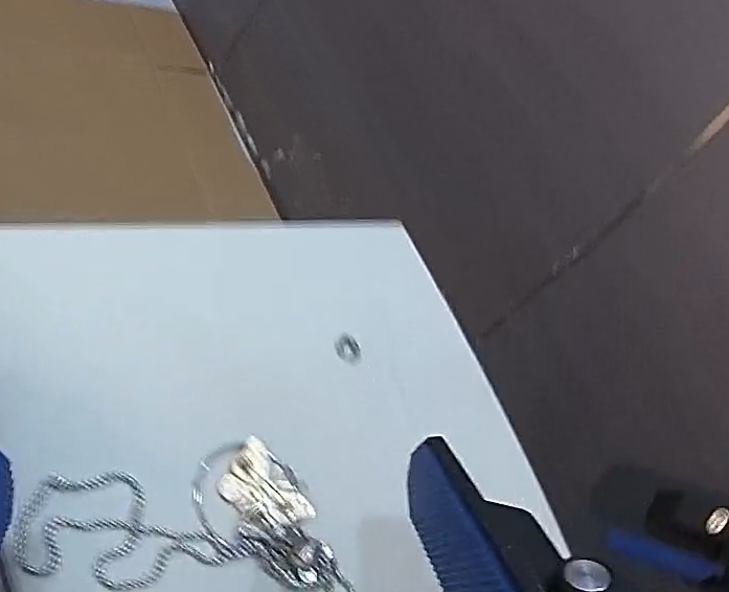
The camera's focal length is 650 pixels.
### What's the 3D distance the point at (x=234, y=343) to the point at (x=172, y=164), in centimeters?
80.7 cm

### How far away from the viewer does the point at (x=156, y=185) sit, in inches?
38.7 in

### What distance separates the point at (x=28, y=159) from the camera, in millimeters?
853 mm

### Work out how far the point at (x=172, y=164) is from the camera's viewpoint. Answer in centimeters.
103.3 cm

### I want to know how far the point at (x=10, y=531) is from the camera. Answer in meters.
0.195 m

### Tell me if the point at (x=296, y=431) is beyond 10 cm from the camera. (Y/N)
Y

